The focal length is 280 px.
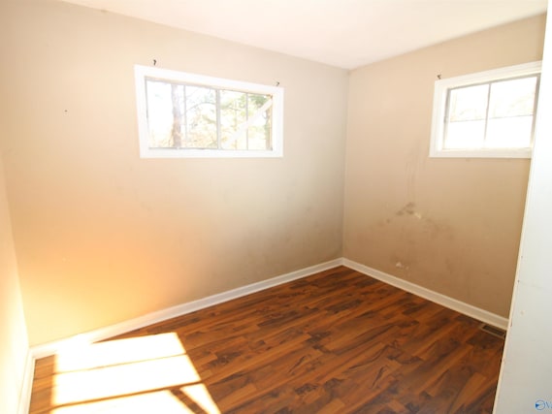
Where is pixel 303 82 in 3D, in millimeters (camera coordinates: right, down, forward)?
(283, -1319, 2992)

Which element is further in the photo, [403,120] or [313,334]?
[403,120]

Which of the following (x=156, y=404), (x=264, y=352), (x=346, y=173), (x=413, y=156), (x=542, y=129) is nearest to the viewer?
(x=542, y=129)

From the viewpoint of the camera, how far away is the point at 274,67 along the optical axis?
109 inches

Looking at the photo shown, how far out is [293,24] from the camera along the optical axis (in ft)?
7.20

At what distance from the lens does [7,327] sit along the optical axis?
4.62ft

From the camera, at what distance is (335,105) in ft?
10.8

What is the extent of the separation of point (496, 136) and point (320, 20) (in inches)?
67.5

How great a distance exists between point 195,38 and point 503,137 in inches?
104

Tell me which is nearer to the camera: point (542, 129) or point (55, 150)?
point (542, 129)

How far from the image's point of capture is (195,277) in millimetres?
2563

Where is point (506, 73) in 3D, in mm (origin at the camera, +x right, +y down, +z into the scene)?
(1767, -1028, 2234)

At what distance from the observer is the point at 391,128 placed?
3008 mm

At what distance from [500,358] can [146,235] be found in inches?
109

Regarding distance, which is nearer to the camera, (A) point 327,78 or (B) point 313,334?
(B) point 313,334

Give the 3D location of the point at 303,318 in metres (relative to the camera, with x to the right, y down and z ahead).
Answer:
(0.23, 0.98, 2.48)

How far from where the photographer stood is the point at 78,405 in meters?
1.56

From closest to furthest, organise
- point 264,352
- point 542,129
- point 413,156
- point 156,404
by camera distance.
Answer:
point 542,129 < point 156,404 < point 264,352 < point 413,156

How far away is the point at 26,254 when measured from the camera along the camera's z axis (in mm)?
1817

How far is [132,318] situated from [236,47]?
2.52 m

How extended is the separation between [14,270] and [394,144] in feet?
11.0

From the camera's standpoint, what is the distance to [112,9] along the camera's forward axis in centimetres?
190

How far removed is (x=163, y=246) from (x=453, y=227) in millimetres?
2610
